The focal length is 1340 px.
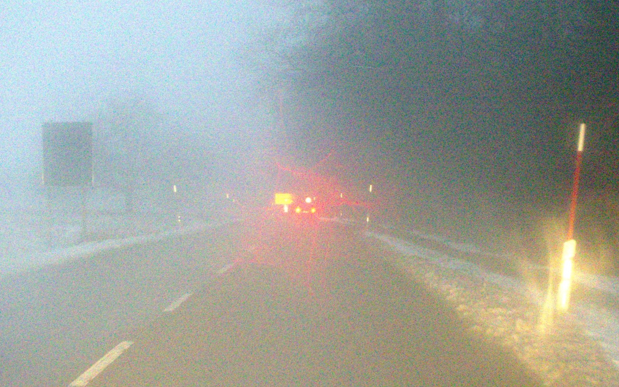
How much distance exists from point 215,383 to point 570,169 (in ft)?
20.7

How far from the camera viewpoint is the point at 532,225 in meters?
15.1

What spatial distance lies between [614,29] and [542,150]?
14.3 metres

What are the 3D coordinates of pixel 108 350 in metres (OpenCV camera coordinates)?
(-1.84, 1.42, 12.24)

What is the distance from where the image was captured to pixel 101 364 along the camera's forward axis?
36.5 feet

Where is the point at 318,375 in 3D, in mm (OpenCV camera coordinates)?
(71, 1475, 10929)

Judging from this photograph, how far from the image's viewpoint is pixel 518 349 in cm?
1290

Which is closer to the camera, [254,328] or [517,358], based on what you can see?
[517,358]

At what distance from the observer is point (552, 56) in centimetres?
2829

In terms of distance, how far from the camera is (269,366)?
11.4m

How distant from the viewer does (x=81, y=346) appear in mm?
12483

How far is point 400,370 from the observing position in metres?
11.3

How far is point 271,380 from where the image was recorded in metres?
10.7

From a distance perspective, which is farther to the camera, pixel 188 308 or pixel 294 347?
pixel 188 308

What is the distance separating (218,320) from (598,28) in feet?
45.4

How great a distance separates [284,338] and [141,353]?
199cm

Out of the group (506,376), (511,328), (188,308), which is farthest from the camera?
(188,308)

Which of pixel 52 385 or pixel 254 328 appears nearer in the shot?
pixel 52 385

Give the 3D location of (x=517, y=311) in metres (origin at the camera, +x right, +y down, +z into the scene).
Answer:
(2.38, 1.34, 15.42)

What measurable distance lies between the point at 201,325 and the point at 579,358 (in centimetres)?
480

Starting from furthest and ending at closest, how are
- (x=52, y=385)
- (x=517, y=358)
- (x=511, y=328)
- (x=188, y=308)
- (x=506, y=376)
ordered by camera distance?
1. (x=188, y=308)
2. (x=511, y=328)
3. (x=517, y=358)
4. (x=506, y=376)
5. (x=52, y=385)

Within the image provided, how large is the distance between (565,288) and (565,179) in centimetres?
121

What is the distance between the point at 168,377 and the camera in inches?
419
